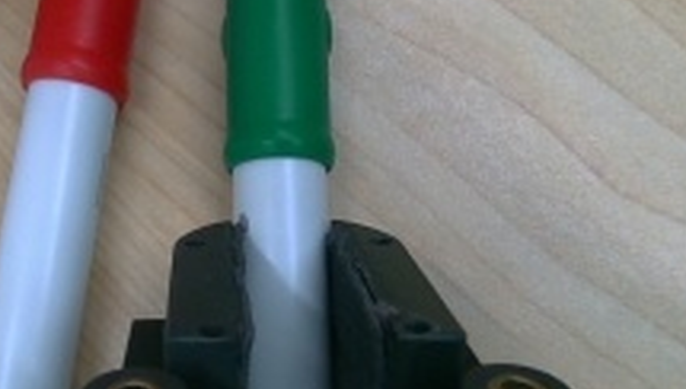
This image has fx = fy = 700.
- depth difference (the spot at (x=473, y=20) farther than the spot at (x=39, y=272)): 1.2in
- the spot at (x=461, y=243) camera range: 4.6in
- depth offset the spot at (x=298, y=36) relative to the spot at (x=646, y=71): -1.5in
